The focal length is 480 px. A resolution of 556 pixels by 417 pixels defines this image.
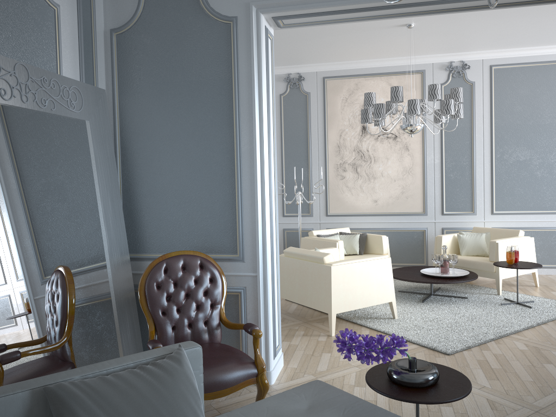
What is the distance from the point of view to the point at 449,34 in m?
5.15

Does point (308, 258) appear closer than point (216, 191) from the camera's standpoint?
No

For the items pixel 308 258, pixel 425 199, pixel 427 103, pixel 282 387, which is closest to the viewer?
pixel 282 387

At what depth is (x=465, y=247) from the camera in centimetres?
546

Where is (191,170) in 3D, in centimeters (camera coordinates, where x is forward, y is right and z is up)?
(292, -52, 18)

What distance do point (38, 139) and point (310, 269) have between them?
2.37 meters

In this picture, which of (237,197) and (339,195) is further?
(339,195)

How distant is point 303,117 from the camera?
6425mm

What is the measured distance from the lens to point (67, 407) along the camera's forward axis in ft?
4.07

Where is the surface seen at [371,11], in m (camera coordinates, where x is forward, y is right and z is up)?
(2.81, 0.54, 1.10)

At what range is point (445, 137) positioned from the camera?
6.06m

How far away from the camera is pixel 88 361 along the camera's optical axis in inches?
95.8

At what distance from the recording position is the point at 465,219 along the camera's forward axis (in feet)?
19.9

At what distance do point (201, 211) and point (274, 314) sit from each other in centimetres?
77

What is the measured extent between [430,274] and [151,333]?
3198 millimetres

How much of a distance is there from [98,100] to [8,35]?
2.13 feet

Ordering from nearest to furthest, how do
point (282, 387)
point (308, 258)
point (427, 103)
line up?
point (282, 387) < point (308, 258) < point (427, 103)

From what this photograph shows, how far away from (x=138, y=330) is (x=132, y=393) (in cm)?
165

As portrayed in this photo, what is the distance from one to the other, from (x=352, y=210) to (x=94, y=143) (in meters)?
4.16

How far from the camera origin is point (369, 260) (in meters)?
3.99

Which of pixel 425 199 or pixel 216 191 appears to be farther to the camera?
pixel 425 199

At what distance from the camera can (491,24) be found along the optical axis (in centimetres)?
484

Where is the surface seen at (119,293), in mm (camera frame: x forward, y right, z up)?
(2760, -910, -535)
